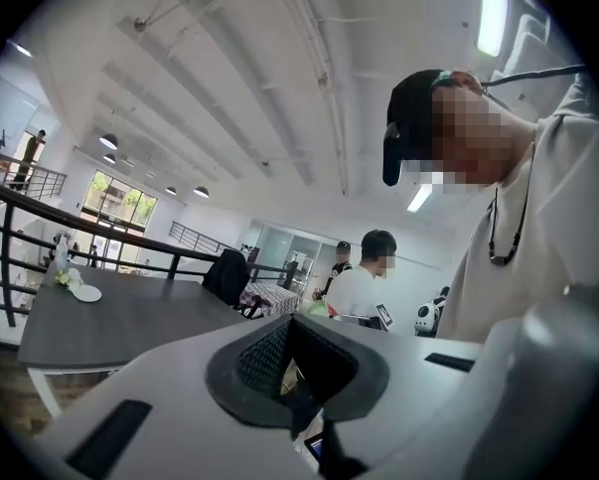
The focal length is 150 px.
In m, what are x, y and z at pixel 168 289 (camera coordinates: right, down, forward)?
(-0.958, 0.367, 0.859)

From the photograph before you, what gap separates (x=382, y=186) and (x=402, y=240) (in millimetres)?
1372

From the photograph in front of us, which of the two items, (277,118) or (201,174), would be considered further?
(201,174)

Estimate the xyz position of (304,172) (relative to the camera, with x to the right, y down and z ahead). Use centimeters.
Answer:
(14.1, -180.5, 383.0)

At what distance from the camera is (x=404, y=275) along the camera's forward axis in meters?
3.071

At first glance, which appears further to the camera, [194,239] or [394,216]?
[194,239]

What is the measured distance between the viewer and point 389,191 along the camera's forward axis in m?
3.106

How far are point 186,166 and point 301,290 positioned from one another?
662.0 centimetres

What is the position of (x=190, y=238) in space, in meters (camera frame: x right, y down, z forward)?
(-4.831, -0.092, 5.781)

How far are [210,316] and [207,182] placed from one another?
6902mm

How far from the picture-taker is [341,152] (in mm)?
2444

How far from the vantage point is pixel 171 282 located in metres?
0.985

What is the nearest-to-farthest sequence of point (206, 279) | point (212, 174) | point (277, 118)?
point (206, 279), point (277, 118), point (212, 174)

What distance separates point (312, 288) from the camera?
548.0 cm

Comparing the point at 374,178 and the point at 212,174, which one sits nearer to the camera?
the point at 374,178

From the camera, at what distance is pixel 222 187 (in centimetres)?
576.2

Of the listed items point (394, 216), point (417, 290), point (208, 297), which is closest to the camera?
point (208, 297)

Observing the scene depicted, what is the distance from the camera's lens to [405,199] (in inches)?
120.39

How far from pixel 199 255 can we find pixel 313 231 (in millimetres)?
3148

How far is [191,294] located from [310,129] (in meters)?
3.146

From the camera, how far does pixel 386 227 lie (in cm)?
344.7

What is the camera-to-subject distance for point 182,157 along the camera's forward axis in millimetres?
3996

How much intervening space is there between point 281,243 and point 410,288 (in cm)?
474.6
